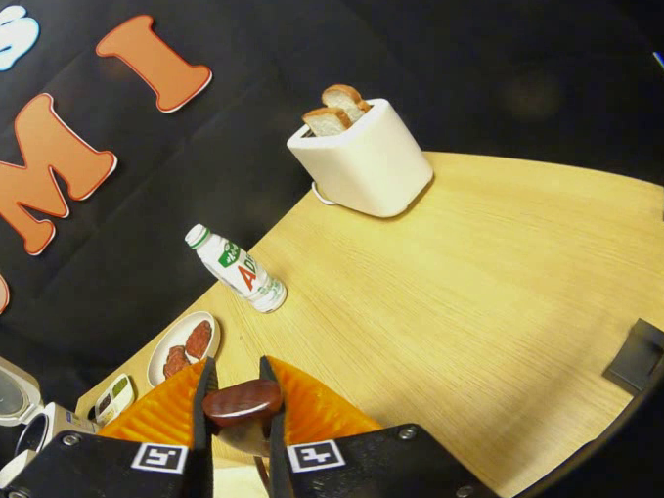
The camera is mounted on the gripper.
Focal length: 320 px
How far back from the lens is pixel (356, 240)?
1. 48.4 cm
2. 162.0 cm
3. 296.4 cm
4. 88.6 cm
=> 1. 48.4 cm
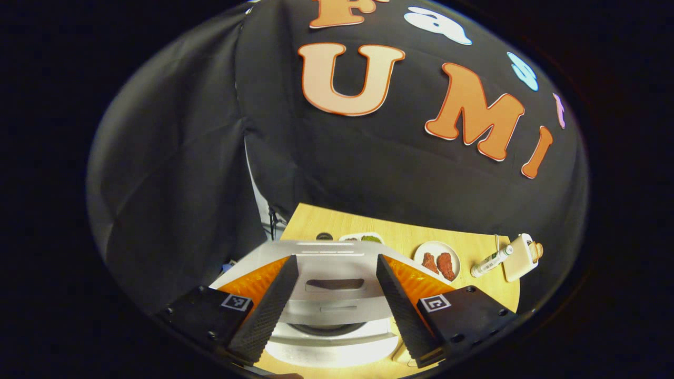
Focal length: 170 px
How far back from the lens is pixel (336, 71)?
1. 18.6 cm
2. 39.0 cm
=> 2. 39.0 cm
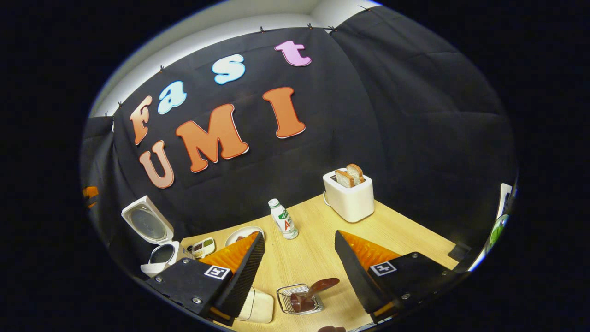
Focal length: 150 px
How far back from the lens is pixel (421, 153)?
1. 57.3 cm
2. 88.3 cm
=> 1. 57.3 cm
